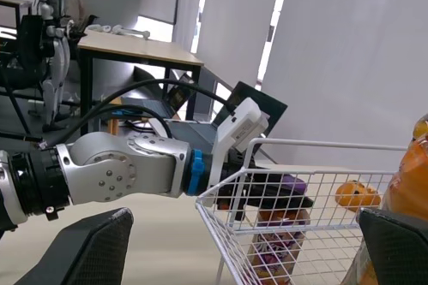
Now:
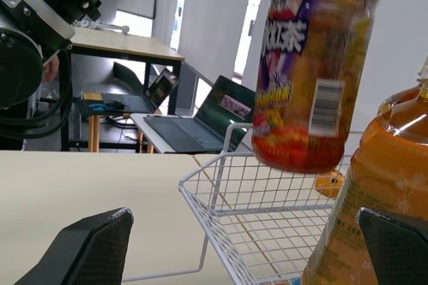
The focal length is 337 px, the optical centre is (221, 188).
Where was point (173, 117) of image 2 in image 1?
[191, 123]
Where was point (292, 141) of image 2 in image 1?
moved
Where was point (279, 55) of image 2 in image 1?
moved
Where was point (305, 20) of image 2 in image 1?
moved
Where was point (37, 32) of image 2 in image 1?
moved
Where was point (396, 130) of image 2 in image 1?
out of view
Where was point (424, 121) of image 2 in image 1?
out of view
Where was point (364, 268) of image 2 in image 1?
out of view
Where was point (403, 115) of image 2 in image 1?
out of view
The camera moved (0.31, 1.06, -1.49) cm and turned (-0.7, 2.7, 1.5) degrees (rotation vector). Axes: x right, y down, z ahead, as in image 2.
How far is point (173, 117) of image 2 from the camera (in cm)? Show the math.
Match in image 1: (191, 123)
Lens distortion: small
With the camera's turn undone = (191, 123) rotated by (0.7, -2.7, -1.5) degrees = (173, 119)
Disparity in y = 119 - 117 = 2 px, too small to triangulate
Estimated depth: about 141.2 cm
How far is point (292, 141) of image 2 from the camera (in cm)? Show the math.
Match in image 1: it moved, so can't triangulate
Estimated depth: about 18.2 cm
